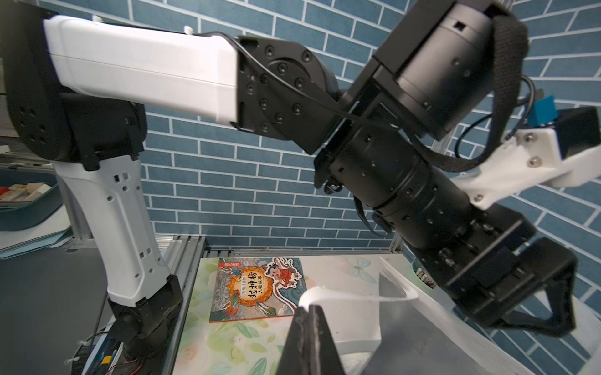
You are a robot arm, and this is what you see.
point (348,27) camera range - 52.2 centimeters
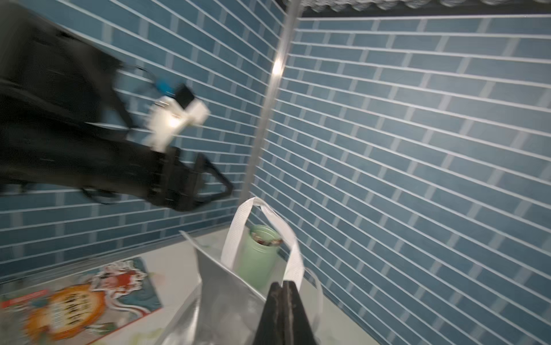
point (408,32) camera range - 55.2 centimeters
